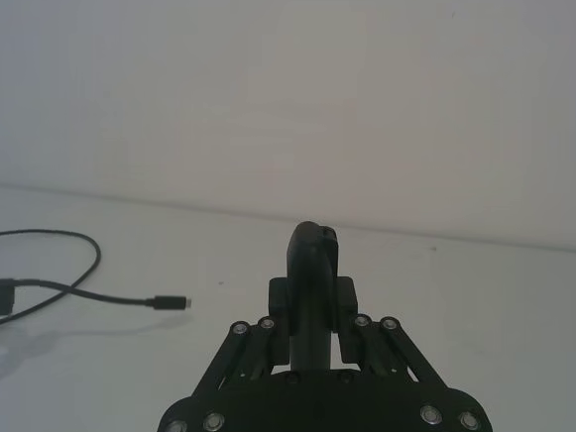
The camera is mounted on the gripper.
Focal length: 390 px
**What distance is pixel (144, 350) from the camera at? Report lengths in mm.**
It's roughly 400 mm from the lens.

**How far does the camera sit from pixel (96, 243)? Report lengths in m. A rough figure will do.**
That's 0.55 m.

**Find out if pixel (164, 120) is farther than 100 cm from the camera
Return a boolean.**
false

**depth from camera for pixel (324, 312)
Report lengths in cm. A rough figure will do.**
I'd estimate 16 cm.

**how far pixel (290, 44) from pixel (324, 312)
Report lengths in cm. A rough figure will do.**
I get 44 cm.

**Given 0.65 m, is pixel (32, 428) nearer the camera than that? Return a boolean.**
true

